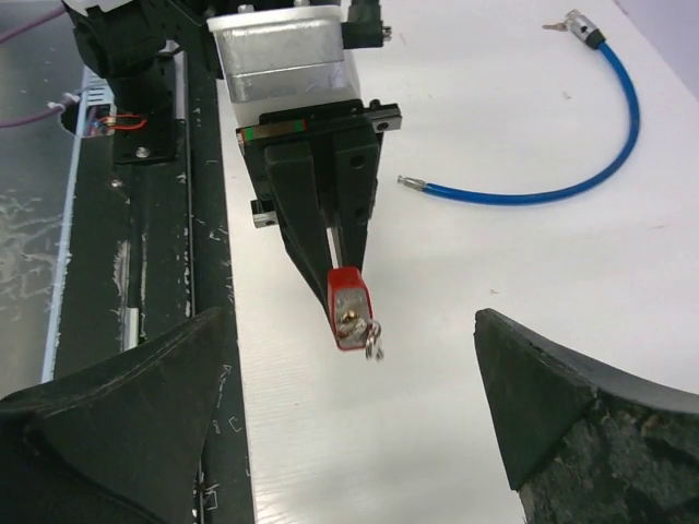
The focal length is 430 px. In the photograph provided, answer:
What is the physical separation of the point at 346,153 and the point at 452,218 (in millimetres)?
326

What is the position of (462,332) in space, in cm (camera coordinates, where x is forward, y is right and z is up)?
(42.9, 11.0, -6.6)

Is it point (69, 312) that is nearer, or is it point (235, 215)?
point (69, 312)

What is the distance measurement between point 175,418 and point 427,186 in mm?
444

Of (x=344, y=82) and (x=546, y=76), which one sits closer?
(x=344, y=82)

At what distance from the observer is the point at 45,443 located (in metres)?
0.061

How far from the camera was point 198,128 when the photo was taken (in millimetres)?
544

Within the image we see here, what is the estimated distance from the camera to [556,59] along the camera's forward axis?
2.177 feet

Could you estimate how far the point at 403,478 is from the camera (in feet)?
1.182

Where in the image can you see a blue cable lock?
(575, 189)

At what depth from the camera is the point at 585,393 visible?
7.8 cm

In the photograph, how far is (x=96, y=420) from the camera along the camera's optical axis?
7.3cm

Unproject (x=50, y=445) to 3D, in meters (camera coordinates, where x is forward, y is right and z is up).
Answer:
(0.062, -0.045, -0.026)

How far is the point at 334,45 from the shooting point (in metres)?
0.146

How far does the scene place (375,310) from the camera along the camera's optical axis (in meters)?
0.434

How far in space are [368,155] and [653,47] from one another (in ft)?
2.512

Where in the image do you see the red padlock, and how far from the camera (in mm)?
(350, 308), 198 mm

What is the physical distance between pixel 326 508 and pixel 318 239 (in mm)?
244

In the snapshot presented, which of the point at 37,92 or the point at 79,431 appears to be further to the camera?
the point at 37,92
